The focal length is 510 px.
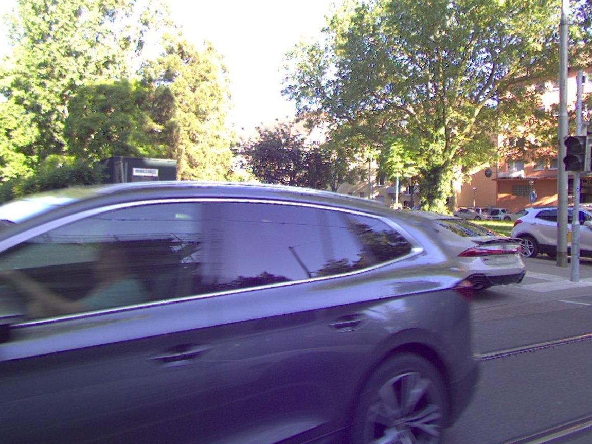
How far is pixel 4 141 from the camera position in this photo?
2609 inches

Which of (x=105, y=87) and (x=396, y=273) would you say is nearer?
(x=396, y=273)

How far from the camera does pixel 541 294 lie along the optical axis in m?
9.20

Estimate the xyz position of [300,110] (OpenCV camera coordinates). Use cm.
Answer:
(33, -1083, 5071)

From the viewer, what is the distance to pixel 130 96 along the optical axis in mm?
43019

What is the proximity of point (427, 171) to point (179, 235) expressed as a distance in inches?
1610

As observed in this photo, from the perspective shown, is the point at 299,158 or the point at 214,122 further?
the point at 299,158

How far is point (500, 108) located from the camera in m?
39.3

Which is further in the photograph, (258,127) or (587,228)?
(258,127)

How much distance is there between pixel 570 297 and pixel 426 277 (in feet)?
23.2

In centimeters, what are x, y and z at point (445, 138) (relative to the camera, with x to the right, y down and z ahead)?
(1132, -609, 3870)

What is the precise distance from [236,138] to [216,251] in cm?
5153

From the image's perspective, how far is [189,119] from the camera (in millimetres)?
38787

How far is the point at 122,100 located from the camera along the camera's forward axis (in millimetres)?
38756

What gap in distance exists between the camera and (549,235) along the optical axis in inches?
616

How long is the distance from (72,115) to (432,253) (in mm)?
42180

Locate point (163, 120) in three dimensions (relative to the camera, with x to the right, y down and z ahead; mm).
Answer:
(-9996, -7309, 37346)

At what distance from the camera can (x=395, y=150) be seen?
2667cm

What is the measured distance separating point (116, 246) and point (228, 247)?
75 cm

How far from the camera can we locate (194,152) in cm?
3803

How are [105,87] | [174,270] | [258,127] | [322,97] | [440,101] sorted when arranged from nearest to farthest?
[174,270] < [440,101] < [105,87] < [322,97] < [258,127]

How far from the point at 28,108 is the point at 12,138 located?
12.8 meters

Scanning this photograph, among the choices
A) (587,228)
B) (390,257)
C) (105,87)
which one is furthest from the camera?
(105,87)
